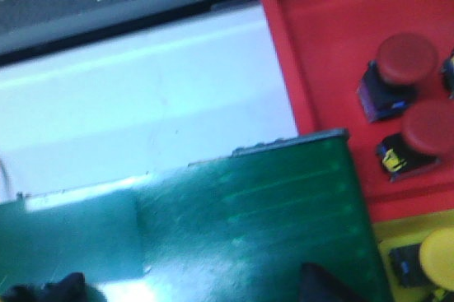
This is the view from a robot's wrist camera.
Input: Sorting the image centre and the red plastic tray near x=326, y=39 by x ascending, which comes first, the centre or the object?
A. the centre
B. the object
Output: A.
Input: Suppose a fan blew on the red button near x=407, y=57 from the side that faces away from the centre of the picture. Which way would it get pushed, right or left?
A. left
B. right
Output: A.
